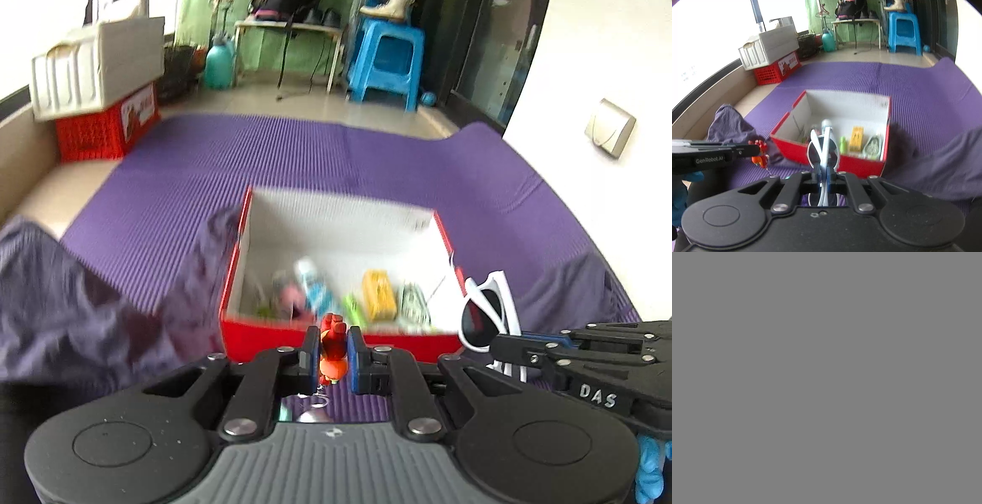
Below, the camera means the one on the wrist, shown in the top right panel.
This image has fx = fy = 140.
distant one of the yellow pack seen at [856, 140], the open red box seen at [857, 164]	The yellow pack
camera range to the point at [763, 36]	68 cm
the purple ribbed mat seen at [865, 75] depth from viewpoint	76 cm
